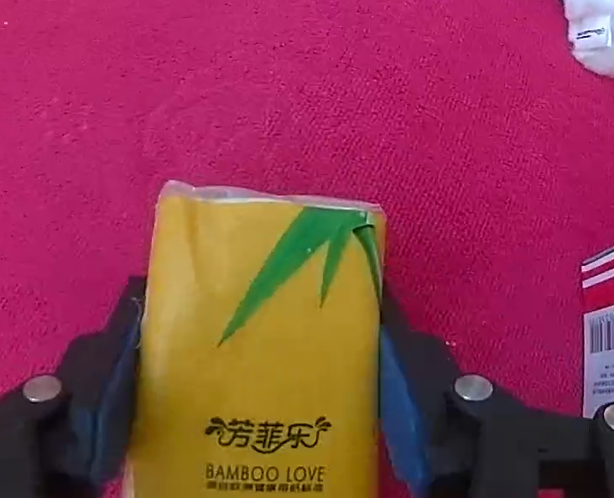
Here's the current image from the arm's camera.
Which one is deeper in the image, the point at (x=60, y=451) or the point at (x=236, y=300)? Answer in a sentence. As for the point at (x=236, y=300) and the point at (x=60, y=451), the farther away is the point at (x=236, y=300).
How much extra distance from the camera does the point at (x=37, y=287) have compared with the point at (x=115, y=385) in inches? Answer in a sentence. Behind the point at (x=115, y=385), at a greater camera distance, sits the point at (x=37, y=287), by 1.6 in.
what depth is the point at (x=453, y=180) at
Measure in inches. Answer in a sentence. The range from the camera to the point at (x=453, y=180) is 5.6 in.
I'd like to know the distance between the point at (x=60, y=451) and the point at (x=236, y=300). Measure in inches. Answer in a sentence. The estimated distance from the point at (x=236, y=300) to the point at (x=60, y=451) is 1.7 in.
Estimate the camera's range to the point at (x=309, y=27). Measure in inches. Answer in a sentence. The depth of the point at (x=309, y=27) is 6.0 in.
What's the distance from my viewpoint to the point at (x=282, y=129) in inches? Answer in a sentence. From the viewpoint of this photo, the point at (x=282, y=129) is 5.6 in away.
